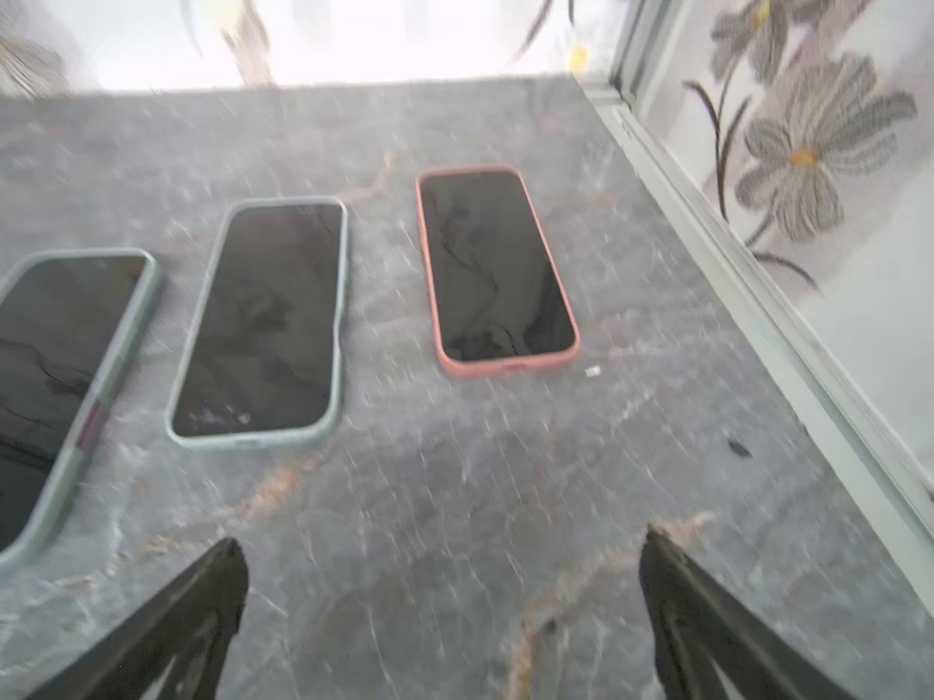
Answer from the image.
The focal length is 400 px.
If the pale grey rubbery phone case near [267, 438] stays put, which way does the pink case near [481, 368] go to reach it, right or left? Left.
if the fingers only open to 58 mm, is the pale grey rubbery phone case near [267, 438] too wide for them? Yep.
